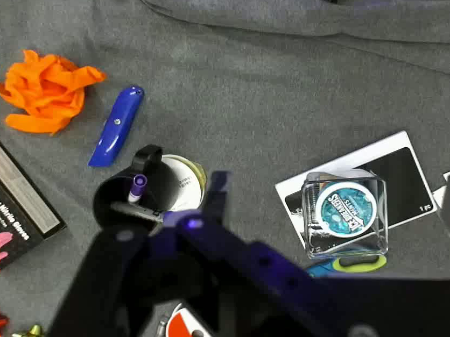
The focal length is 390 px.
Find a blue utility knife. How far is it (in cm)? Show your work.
Position in the image: (117, 126)
Endpoints: (100, 167), (134, 86)
Apparent size = √((134 − 100)² + (167 − 86)²) = 88 px
Physical size ≈ 13.4 cm
Depth = focal length × physical size ÷ apparent size = 390 × 13.4 ÷ 88 = 59.4 cm
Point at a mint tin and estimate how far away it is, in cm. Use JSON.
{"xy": [346, 210], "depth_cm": 50.1}
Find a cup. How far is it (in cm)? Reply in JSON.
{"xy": [106, 192], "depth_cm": 48.2}
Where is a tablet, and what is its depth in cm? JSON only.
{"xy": [400, 181], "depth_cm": 56.8}
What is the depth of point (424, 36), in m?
0.521
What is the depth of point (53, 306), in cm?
65.2
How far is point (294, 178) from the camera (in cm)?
57.4
